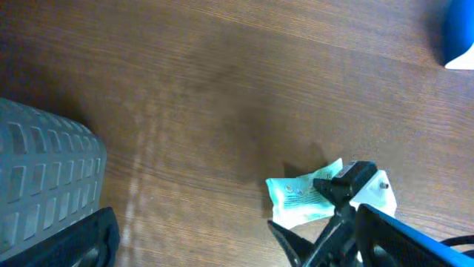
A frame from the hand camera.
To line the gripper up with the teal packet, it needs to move 9.0 centimetres right.
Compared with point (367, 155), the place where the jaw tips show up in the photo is lower.
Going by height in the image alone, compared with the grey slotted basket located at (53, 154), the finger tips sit lower.
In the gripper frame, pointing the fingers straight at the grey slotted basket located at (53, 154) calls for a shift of 17.3 centimetres left and 4.4 centimetres down.
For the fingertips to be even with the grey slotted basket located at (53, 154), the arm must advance 12.2 centimetres.
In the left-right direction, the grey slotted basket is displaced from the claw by 17.3 centimetres left.
